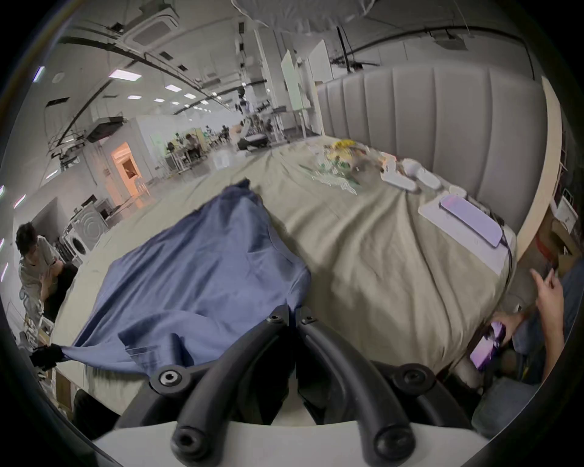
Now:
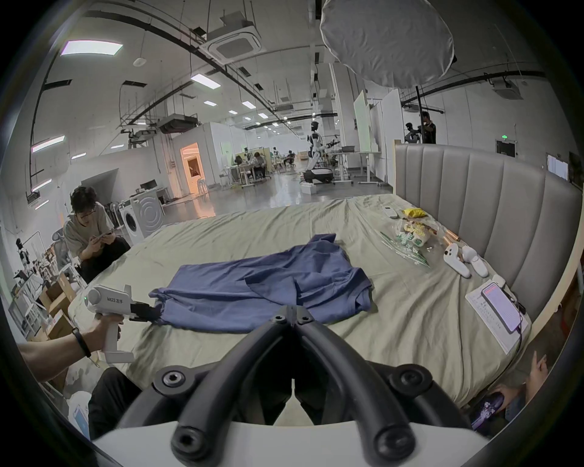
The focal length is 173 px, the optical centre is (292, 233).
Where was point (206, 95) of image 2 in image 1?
[129, 90]
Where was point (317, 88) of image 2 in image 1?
[244, 58]
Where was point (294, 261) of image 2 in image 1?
[204, 219]
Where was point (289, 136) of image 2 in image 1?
[222, 112]
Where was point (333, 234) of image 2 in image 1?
[246, 180]
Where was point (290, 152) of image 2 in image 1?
[224, 127]
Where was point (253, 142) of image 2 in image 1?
[184, 126]
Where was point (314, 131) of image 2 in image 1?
[241, 98]
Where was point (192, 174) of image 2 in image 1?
[130, 176]
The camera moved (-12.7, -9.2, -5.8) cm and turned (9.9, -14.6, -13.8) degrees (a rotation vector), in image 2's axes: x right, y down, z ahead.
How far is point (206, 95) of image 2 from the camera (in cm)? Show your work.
In image 1: (129, 90)
Lens distortion: too large to triangulate
Depth ≈ 550.5 cm
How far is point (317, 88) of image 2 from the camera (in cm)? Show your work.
In image 1: (244, 58)
Lens distortion: too large to triangulate
Depth ≈ 556.3 cm
